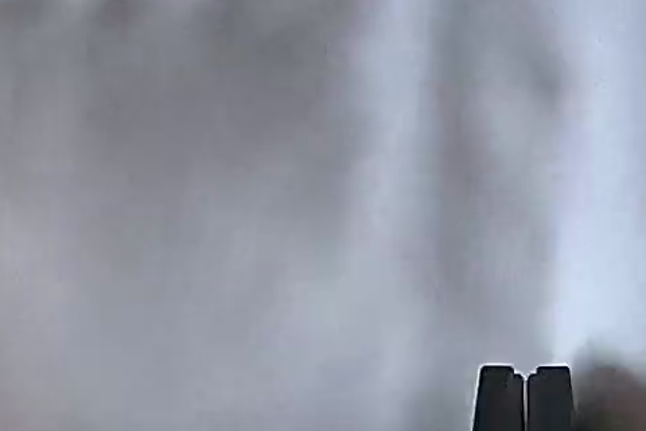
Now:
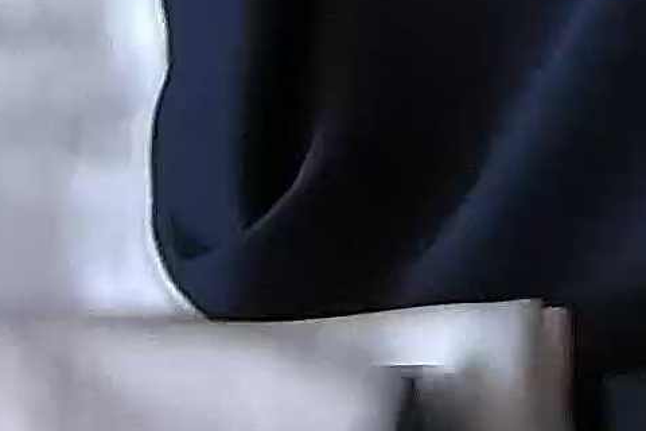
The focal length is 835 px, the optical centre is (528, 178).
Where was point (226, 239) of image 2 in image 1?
moved
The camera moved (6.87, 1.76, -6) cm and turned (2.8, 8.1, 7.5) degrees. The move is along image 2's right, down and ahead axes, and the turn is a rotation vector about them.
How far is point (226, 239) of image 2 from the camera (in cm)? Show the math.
In image 1: it moved, so can't triangulate
Depth by eye ≈ 17.1 cm
